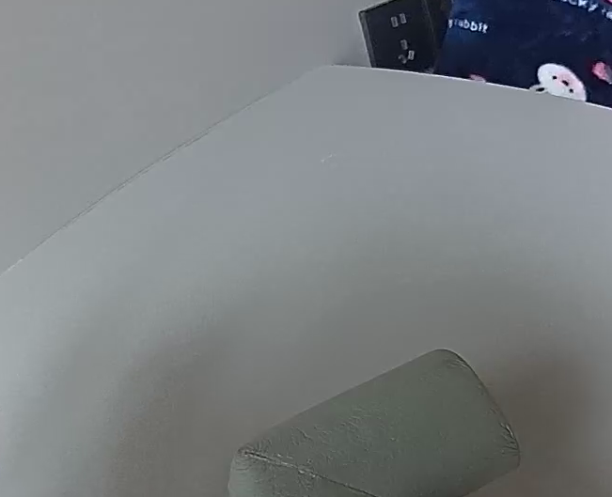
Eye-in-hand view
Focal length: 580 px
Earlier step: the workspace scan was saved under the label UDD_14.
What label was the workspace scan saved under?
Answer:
The workspace scan was saved under the label UDD_14.
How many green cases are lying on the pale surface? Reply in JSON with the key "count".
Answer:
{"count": 1}
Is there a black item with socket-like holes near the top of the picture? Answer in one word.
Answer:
Yes
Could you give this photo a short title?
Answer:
Green Case on a Pale Table
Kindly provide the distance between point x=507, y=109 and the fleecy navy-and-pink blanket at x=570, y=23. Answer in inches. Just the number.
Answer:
6.7
